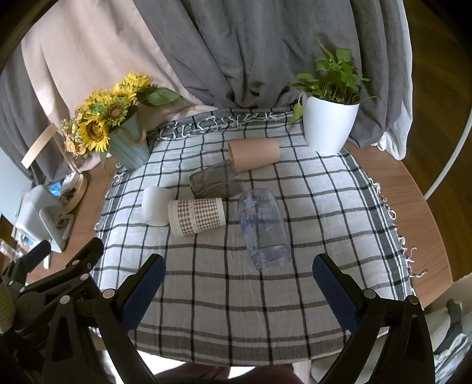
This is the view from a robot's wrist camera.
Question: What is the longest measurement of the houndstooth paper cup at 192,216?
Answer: 9.2cm

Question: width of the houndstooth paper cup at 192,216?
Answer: 5.6cm

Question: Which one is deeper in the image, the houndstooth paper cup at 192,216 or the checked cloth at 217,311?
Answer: the houndstooth paper cup

